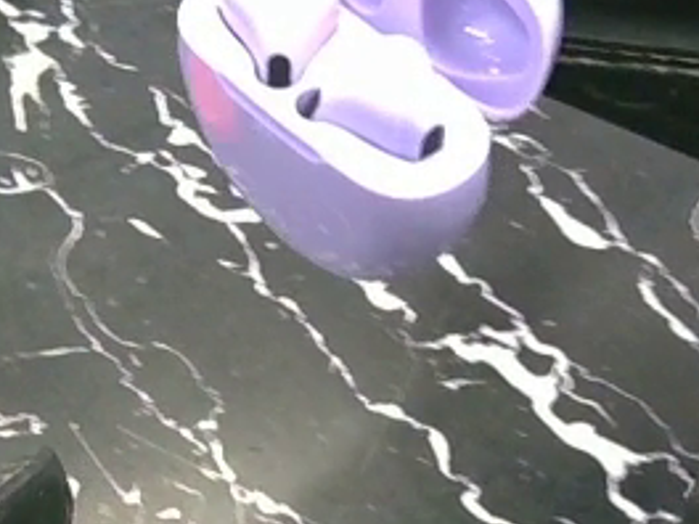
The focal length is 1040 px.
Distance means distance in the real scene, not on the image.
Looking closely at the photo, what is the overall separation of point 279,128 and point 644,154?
24.8 cm

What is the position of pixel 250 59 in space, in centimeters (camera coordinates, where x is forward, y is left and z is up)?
(13.8, 1.3, 2.6)

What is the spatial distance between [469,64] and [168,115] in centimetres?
22.3

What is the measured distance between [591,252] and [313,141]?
211 millimetres

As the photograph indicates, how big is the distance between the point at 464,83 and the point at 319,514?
0.513 ft

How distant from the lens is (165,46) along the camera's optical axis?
1.196 ft

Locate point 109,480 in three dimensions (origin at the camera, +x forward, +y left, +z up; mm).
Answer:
(264, 61, -56)

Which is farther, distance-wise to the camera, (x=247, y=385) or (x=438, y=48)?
(x=247, y=385)

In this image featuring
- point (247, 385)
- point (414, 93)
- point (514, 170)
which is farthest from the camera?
point (514, 170)

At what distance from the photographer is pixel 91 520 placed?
0.844 feet

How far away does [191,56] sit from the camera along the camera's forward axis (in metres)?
0.14

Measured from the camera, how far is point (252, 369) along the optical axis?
0.29m

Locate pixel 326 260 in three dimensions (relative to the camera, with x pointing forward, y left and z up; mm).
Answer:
(142, 3, 0)

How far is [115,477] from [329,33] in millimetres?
164

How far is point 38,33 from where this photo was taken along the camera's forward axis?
1.193ft

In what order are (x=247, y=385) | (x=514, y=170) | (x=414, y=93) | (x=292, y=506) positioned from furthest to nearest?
(x=514, y=170)
(x=247, y=385)
(x=292, y=506)
(x=414, y=93)

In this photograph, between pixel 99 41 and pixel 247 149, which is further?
pixel 99 41

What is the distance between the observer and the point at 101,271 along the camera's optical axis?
30.4 cm

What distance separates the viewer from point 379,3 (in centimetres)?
14.4

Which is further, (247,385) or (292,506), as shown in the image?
(247,385)

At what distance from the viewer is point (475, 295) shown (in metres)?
0.31

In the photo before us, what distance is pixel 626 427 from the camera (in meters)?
0.29
